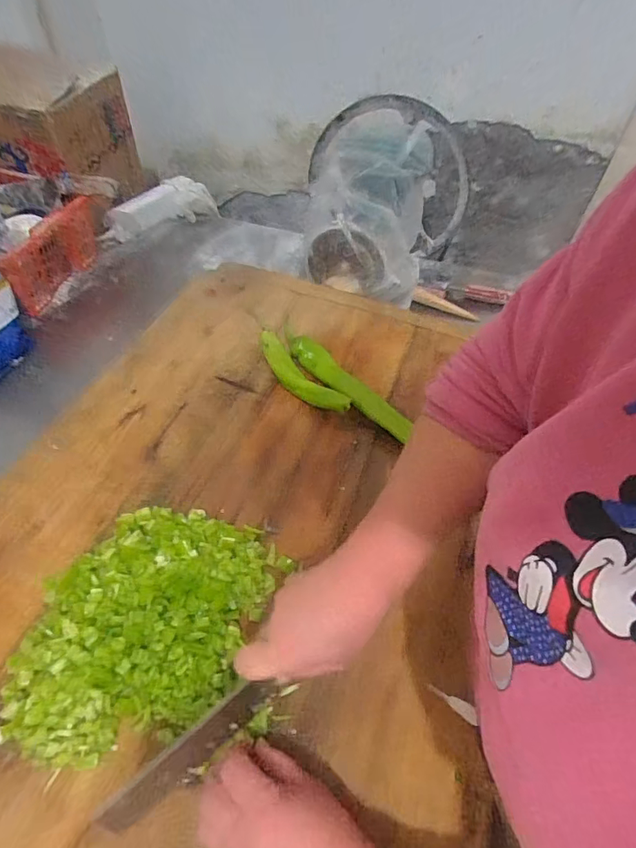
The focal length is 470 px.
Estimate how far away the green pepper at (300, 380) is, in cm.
63.6
